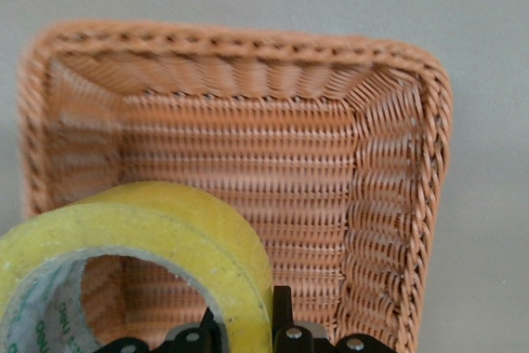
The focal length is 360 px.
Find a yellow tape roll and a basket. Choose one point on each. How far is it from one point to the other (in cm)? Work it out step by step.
Yellow tape roll: at (173, 225), depth ≈ 10.9 cm
Basket: at (317, 134), depth ≈ 26.3 cm
Gap in the image plane ≈ 7.6 cm
Depth gap = 26.3 - 10.9 = 15.4 cm
Straight-line distance = sqrt(gap in the image plane^2 + depth gap^2) = sqrt(7.6^2 + 15.4^2) = 17.2 cm
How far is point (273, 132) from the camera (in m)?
0.263
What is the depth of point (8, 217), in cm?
26.0
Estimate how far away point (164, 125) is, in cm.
25.5
